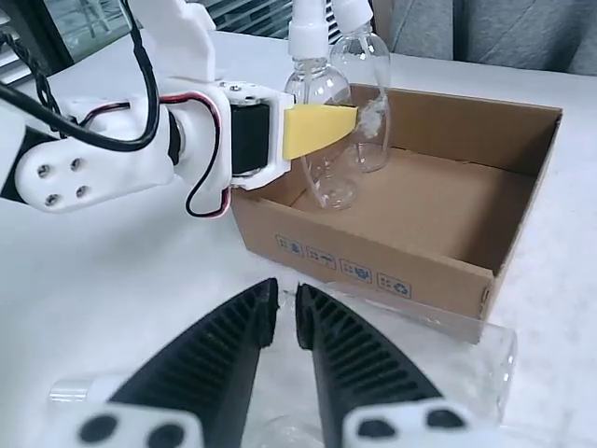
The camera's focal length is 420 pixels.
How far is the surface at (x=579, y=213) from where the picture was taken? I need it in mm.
258 millimeters
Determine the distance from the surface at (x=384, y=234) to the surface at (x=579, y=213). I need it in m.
0.118 meters
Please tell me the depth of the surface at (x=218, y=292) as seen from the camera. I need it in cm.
24.8 centimeters
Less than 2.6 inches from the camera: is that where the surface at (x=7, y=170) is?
no
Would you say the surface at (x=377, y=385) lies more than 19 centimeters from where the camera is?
no
